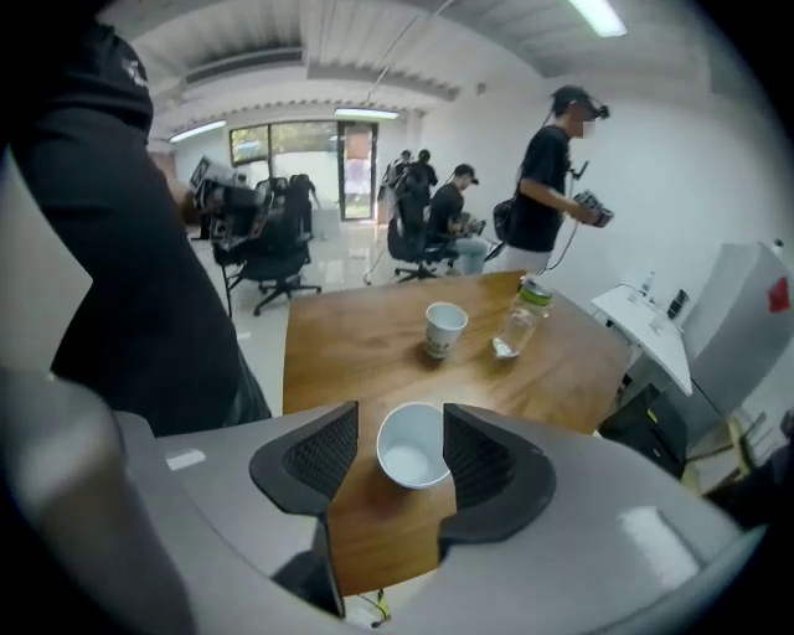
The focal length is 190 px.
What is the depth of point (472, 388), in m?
0.306
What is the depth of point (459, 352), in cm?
37.1
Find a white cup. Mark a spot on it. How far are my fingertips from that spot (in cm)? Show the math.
Where the fingertips would meet: pixel (387, 400), depth ≈ 10.7 cm
White cup: pixel (448, 320), depth ≈ 36.1 cm
Ahead = object depth - fingertip depth = 36.1 - 10.7 = 25.4 cm
Right of the fingertips ≈ 10.4 cm
Down from the fingertips ≈ -3.8 cm
Straight-line distance = √(ahead² + right² + down²) = √(25.4² + 10.4² + (-3.8)²) = 27.7 cm
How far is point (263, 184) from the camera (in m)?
1.158
